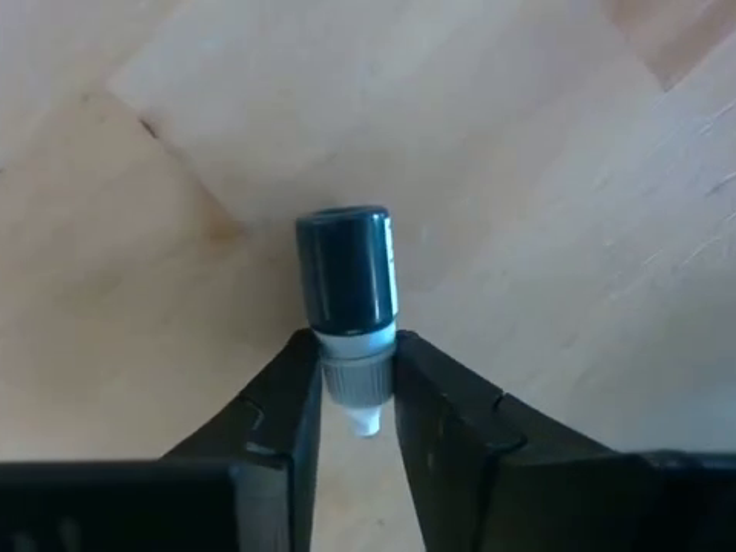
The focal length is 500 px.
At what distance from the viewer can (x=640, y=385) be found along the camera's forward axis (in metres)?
0.131

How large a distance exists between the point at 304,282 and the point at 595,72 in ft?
0.269

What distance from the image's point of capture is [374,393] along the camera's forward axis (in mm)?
97

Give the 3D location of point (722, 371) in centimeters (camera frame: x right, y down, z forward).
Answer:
(9.1, 2.5, 13.6)

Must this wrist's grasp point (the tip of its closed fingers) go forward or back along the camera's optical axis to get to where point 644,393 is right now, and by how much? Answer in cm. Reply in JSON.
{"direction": "forward", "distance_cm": 2.2}

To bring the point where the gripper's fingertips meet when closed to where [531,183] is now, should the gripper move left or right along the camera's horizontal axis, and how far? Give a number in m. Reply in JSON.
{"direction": "right", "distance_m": 0.037}

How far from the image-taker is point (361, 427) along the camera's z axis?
0.103m

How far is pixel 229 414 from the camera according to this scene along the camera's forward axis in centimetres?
6.7

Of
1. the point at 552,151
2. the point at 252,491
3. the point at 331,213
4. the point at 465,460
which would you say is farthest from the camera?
the point at 552,151

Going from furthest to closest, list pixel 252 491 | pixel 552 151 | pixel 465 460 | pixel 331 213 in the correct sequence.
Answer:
pixel 552 151 → pixel 331 213 → pixel 465 460 → pixel 252 491

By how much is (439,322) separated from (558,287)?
3.0 centimetres

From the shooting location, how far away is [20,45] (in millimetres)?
90

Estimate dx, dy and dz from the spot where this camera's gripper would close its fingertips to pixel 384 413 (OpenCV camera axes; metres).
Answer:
(0.004, 0.013, 0.007)

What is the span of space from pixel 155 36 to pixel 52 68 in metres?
0.021

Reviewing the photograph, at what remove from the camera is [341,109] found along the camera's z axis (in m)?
0.105

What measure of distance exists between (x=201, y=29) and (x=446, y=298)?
7.8 centimetres

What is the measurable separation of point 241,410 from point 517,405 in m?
0.039

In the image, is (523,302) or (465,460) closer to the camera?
(465,460)

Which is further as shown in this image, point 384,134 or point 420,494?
point 384,134

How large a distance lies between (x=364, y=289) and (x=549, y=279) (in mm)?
53

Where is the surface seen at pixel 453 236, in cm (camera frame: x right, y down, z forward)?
(1.9, -0.9, 11.5)

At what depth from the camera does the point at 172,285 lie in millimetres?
102

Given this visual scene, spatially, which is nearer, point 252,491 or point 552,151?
point 252,491

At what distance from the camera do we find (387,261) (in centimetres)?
9.4

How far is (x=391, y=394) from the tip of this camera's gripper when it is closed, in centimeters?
1.2

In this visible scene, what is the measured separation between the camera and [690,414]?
13.6cm

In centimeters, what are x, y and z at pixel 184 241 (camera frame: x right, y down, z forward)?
(-3.9, -0.7, 10.2)
